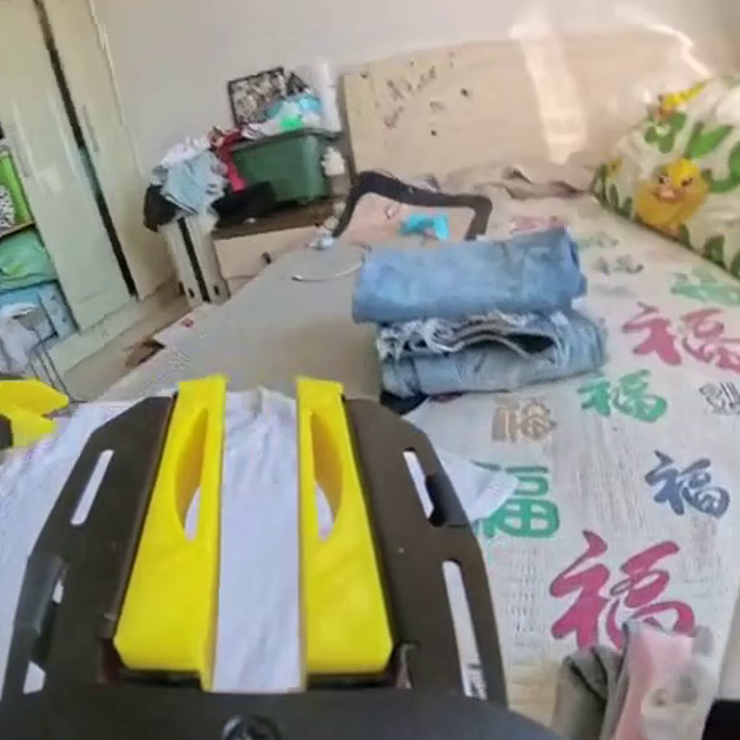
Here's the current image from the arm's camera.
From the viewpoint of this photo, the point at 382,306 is two feet away.
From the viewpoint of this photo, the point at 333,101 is eight feet away.
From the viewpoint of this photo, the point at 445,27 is seven feet away.
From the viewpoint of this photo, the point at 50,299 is eight feet away.
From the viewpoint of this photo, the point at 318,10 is seven feet away.
